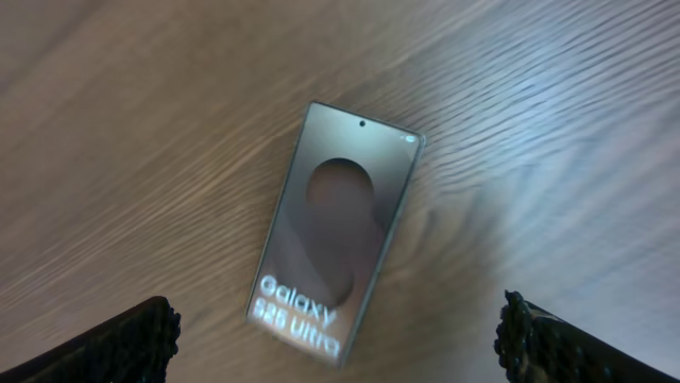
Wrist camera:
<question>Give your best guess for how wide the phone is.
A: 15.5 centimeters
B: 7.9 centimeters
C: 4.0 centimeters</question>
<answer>B</answer>
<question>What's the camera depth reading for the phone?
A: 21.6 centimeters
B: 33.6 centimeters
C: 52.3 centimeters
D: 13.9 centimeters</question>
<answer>A</answer>
